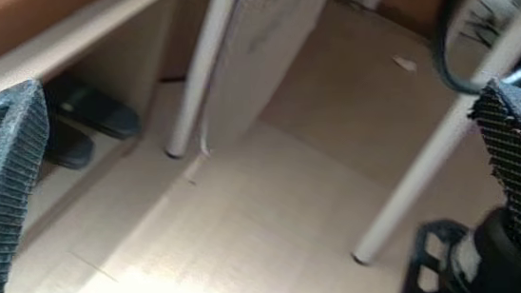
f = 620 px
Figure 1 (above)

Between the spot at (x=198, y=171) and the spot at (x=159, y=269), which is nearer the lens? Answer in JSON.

{"result": "spot at (x=159, y=269)"}

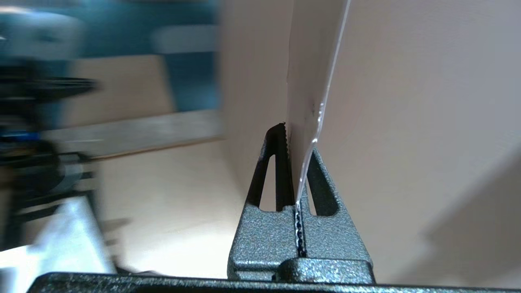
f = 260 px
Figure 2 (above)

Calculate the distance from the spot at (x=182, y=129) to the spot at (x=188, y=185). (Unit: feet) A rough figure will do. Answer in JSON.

{"result_ft": 1}

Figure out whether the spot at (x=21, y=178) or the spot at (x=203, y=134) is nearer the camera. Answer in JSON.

{"result": "spot at (x=21, y=178)"}

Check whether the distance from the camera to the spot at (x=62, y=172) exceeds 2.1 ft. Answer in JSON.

{"result": false}

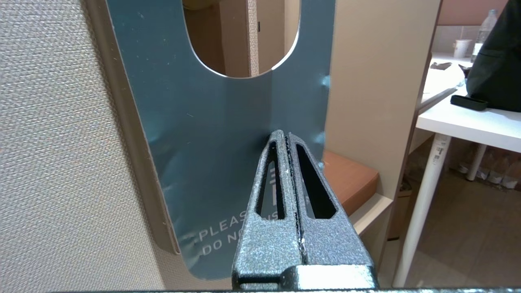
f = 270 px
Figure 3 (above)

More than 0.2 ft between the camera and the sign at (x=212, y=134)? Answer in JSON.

{"result": true}

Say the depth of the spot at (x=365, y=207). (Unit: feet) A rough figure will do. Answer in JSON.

{"result_ft": 3}

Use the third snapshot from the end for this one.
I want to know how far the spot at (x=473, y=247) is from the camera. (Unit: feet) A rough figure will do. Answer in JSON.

{"result_ft": 2}

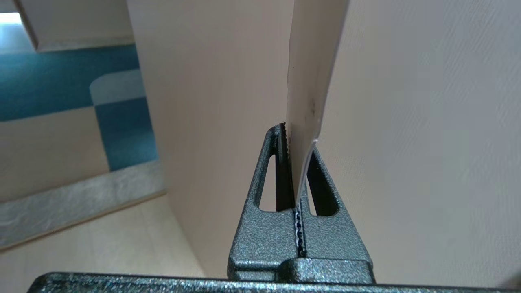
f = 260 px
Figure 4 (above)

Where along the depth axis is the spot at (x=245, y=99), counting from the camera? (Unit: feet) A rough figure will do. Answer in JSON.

{"result_ft": 1}

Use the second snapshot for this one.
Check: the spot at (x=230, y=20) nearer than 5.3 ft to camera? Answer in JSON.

{"result": true}

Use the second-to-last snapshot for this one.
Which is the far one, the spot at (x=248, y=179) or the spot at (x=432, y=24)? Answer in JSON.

{"result": "spot at (x=432, y=24)"}

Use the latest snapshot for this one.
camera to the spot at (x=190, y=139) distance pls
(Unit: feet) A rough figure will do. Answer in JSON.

{"result_ft": 2}

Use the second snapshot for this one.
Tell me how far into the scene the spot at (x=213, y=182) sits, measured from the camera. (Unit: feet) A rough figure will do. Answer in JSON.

{"result_ft": 4}

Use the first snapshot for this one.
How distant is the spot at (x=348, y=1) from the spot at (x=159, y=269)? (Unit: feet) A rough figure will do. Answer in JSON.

{"result_ft": 4}

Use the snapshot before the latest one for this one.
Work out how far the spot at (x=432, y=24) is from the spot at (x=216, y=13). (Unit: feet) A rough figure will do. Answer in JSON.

{"result_ft": 2}

